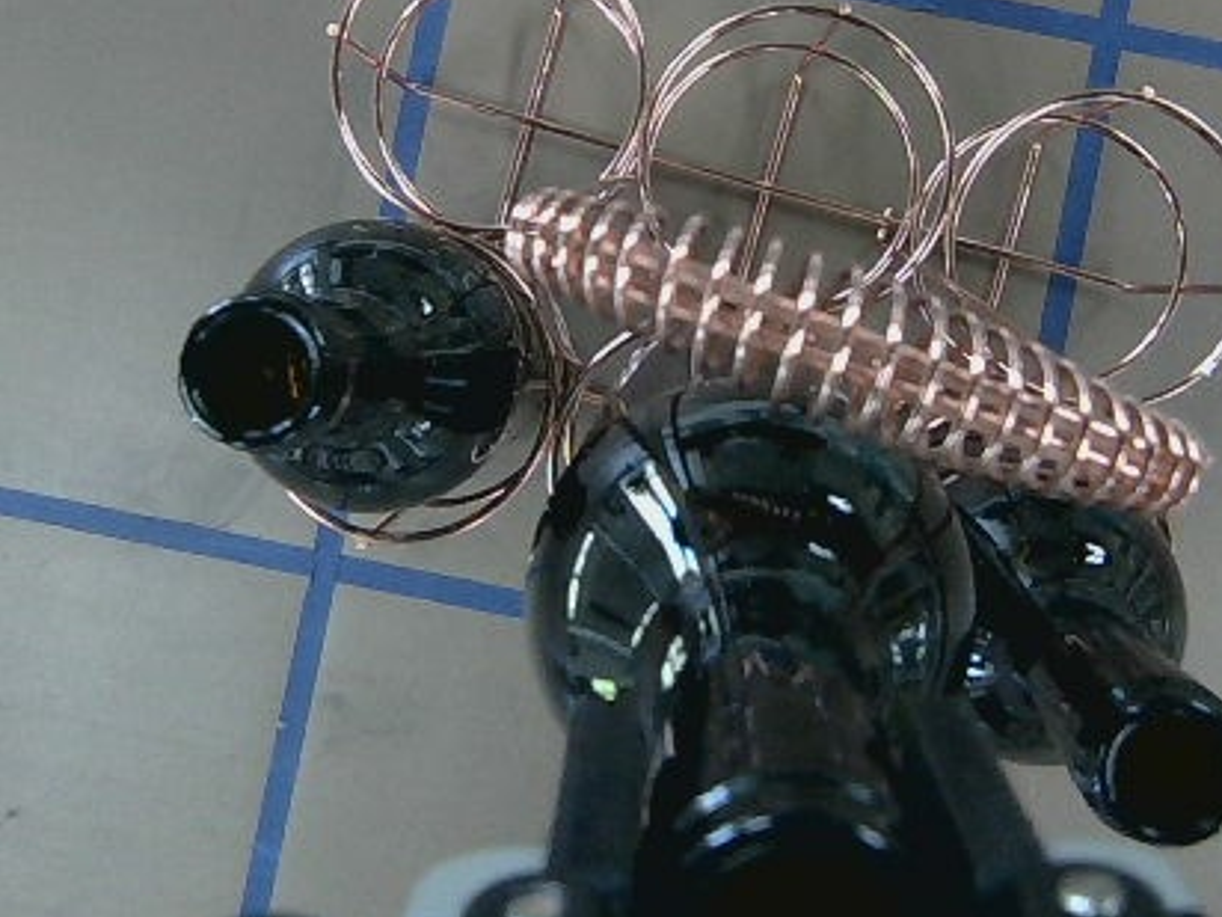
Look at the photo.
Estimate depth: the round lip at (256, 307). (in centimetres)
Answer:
about 23.3 centimetres
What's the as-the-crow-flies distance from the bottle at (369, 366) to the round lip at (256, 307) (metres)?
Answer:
about 0.039 metres
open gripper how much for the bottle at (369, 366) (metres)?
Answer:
about 0.070 metres
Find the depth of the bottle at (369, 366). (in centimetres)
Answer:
about 26.9 centimetres
